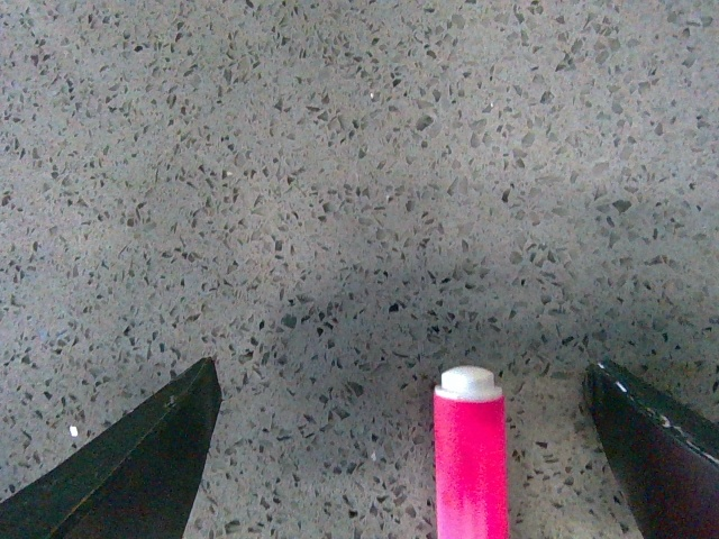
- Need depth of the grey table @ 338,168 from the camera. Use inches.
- 4.3 inches
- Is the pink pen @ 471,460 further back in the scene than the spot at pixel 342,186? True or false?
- false
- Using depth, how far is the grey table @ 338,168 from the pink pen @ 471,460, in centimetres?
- 7.2 centimetres
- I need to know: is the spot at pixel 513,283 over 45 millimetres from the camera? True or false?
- true
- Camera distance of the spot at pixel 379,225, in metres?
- 0.107 metres
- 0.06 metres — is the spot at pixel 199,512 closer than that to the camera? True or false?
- false
